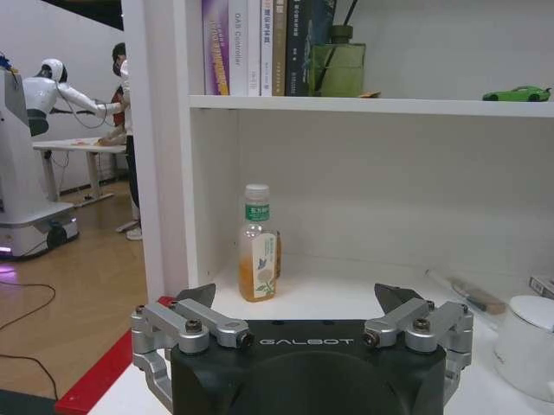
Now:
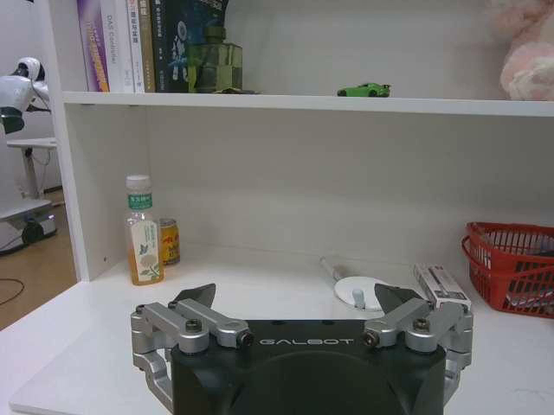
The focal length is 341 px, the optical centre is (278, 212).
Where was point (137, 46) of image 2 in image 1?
[268, 46]
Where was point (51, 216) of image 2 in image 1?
[74, 219]
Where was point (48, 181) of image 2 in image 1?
[66, 184]
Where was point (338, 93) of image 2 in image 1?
[485, 98]
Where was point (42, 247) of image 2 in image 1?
[66, 251]
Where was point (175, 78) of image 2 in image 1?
[304, 80]
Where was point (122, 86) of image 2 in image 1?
[246, 88]
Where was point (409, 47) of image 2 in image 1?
[539, 47]
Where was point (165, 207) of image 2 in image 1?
hidden
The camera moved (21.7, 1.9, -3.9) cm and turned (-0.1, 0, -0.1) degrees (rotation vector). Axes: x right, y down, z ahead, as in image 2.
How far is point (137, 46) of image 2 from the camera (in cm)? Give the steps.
In image 1: (268, 46)
Lens distortion: small
With the camera's turn undone = (268, 46) rotated by (0.1, 0, 0.1) degrees = (268, 45)
Shift in x = 268 - 137 = 131 px
Pixels from centre = 268 - 278 = -10 px
Depth = (focal length * move right - pixels from centre * move ahead) / shift = (341 * 21.7 - (-10) * (-3.9)) / 131 = (7399.7 - 39) / 131 = 7360.7 / 131 = 56.2 cm
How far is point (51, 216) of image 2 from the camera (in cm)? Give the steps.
In image 1: (74, 219)
Lens distortion: small
With the camera's turn undone = (74, 219) rotated by (0.1, 0, 0.1) degrees = (74, 218)
Shift in x = 74 - 51 = 23 px
Pixels from centre = 74 - 278 = -204 px
Depth = (focal length * move right - pixels from centre * move ahead) / shift = (341 * 21.7 - (-204) * (-3.9)) / 23 = (7399.7 - 795.6) / 23 = 6604.1 / 23 = 287.1 cm
